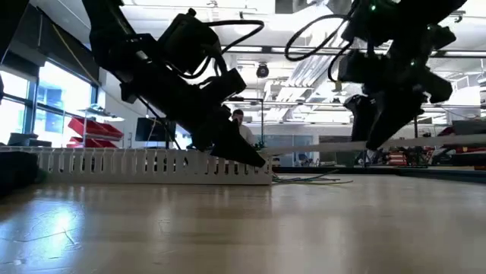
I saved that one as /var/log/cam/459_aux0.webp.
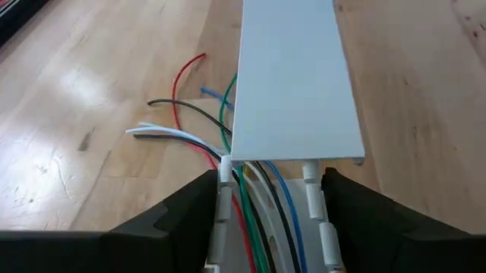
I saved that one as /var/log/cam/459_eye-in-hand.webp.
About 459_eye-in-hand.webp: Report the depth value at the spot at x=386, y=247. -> 2.5 inches
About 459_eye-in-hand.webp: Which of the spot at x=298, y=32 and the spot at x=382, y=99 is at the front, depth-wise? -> the spot at x=298, y=32
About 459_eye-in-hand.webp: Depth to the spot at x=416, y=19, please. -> 7.8 inches
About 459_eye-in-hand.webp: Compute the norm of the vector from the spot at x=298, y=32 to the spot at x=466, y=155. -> 4.4 inches
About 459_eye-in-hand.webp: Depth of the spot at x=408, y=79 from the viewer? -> 6.6 inches
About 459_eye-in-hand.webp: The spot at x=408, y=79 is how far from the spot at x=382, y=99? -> 1.1 inches
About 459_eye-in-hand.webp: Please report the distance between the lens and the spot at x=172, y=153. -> 6.6 inches
